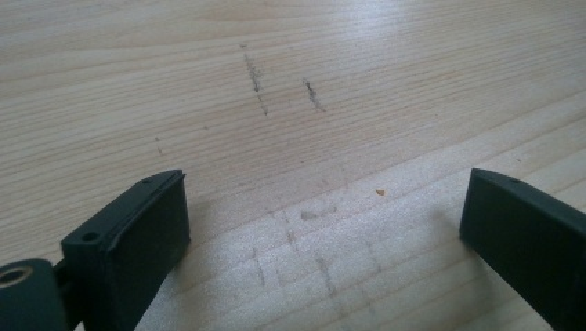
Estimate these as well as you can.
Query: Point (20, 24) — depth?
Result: ~14.6 cm
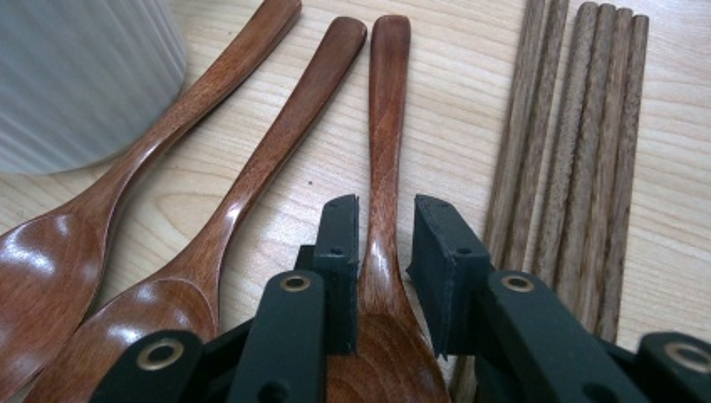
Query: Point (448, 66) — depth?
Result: ~14.9 cm
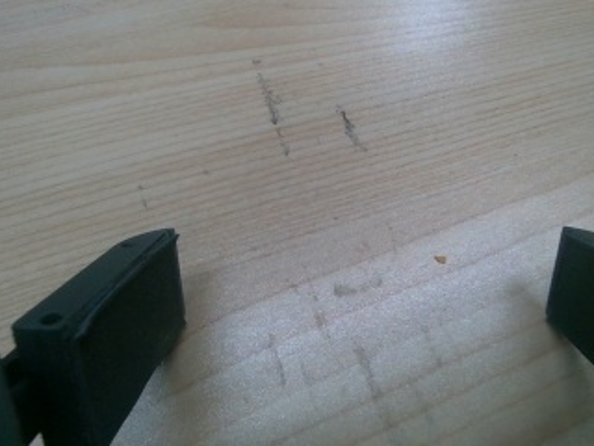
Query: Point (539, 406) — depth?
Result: ~8.6 cm
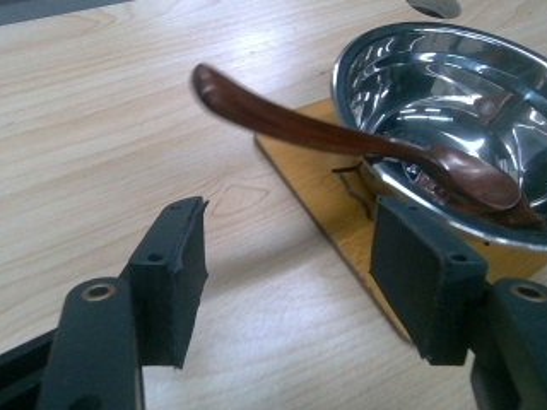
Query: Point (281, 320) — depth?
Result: ~15.3 cm
